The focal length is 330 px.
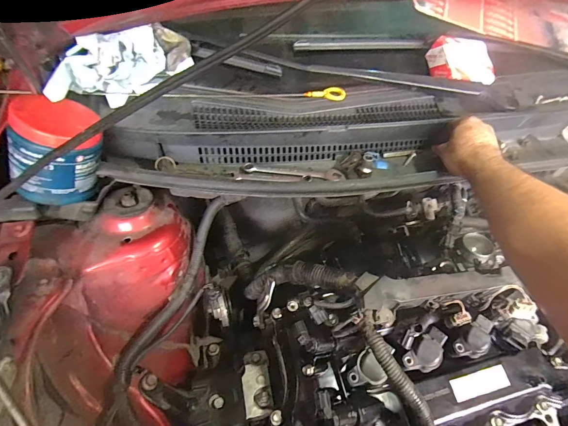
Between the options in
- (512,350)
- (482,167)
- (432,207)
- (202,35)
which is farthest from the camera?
(432,207)

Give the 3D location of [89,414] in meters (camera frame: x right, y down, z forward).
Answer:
(-0.266, 0.277, 0.460)

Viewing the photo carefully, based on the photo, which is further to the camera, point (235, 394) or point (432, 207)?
point (432, 207)

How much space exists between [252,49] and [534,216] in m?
0.476

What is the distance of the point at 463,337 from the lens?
453 millimetres

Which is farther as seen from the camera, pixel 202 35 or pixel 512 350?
pixel 202 35

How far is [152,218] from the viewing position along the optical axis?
1.699 feet

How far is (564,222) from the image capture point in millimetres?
270

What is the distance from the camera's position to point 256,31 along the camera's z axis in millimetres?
550

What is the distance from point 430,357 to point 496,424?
0.136 metres

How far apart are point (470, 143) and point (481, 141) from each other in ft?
0.046

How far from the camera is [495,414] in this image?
441 mm

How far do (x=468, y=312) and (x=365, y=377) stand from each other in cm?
18.6

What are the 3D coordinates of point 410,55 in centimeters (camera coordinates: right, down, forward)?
(24.5, -30.4, 62.1)

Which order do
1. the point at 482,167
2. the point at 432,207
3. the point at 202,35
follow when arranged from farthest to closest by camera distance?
the point at 432,207 → the point at 202,35 → the point at 482,167

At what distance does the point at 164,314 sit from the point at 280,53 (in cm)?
46.8

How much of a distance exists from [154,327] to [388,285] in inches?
13.91

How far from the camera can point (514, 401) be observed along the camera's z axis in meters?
0.450

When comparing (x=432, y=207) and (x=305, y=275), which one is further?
(x=432, y=207)

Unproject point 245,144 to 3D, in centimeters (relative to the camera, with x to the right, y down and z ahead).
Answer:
(-5.7, -10.3, 49.6)

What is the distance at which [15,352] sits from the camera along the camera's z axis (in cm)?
36.0

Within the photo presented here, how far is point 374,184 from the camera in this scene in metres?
0.454

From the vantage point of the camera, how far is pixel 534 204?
0.305 m
